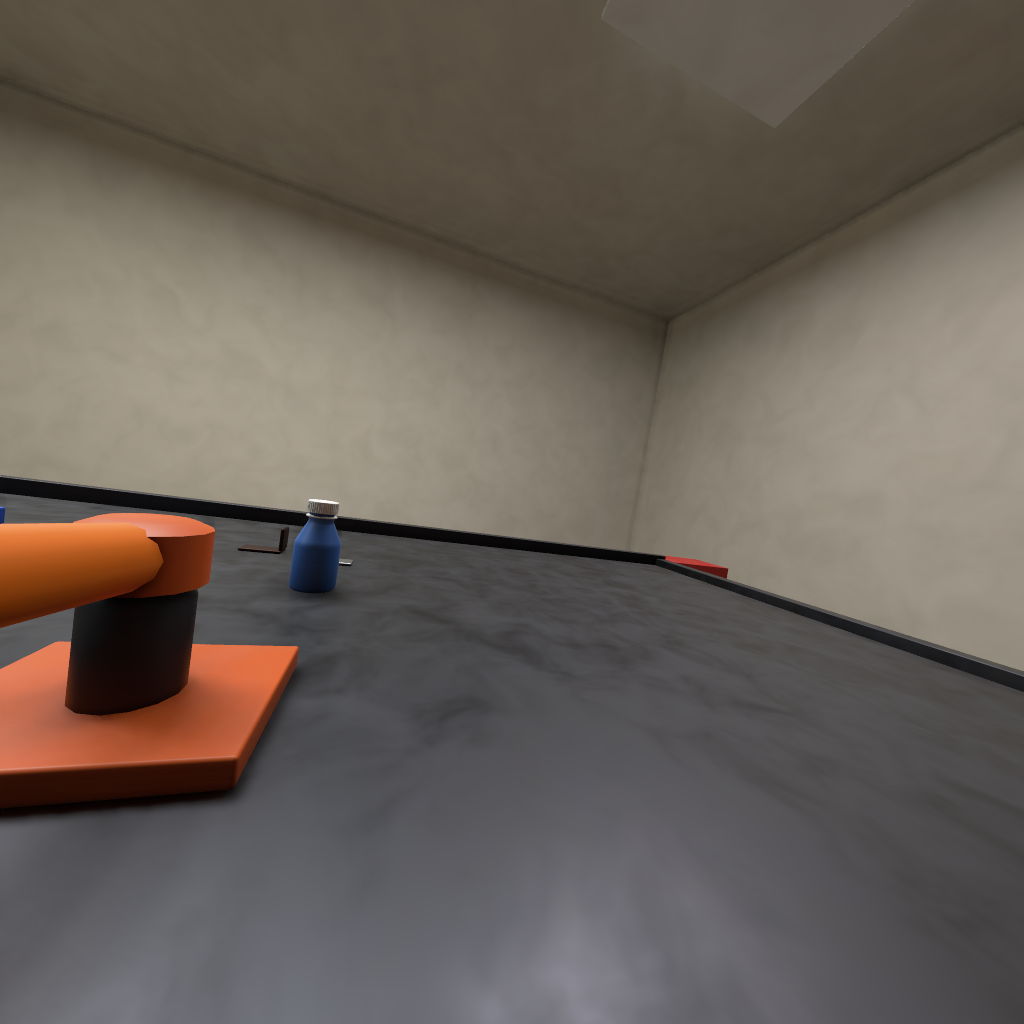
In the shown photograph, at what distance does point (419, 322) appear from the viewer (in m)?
4.219

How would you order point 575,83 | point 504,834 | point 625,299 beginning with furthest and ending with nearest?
point 625,299, point 575,83, point 504,834

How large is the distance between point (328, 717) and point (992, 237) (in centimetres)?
417.2

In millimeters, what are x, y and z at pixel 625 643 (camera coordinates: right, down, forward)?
(126, 145, 413)

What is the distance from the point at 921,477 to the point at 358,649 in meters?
3.610

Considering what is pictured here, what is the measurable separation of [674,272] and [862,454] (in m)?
2.722

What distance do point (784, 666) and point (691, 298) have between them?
210.60 inches

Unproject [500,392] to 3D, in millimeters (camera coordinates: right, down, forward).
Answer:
(-141, -1464, 4572)

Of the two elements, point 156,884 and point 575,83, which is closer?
point 156,884

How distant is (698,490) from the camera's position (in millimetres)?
4281

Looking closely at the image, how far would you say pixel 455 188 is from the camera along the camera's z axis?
3.456 metres

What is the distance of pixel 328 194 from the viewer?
379.1cm

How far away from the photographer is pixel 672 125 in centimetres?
260.0

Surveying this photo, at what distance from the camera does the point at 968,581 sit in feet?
7.303

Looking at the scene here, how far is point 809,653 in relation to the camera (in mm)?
484

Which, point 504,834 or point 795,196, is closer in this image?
point 504,834

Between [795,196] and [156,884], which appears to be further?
[795,196]

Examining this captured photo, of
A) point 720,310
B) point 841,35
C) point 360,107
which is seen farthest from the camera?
point 720,310

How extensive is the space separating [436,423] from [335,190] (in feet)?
7.962

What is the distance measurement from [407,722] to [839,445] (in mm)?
3893

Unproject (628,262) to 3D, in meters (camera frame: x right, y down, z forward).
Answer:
(1.279, -2.739, 4.098)

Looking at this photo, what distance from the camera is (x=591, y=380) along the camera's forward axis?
4.921m

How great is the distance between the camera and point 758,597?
804 mm
